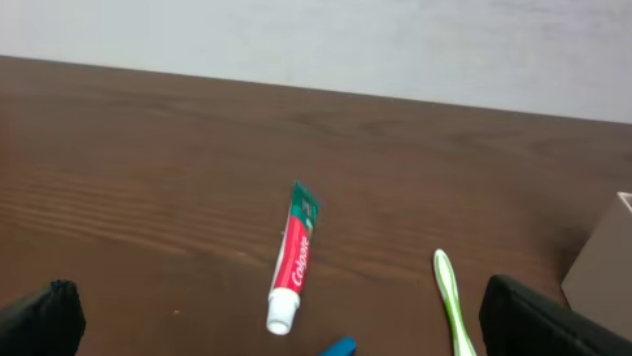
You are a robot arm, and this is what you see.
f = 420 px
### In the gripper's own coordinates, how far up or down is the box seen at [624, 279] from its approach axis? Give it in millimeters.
108 mm down

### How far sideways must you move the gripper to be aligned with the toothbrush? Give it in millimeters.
130 mm to the right

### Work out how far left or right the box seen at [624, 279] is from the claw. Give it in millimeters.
212 mm to the right

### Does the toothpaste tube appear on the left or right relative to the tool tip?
Right

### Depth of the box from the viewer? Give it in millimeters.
250 mm

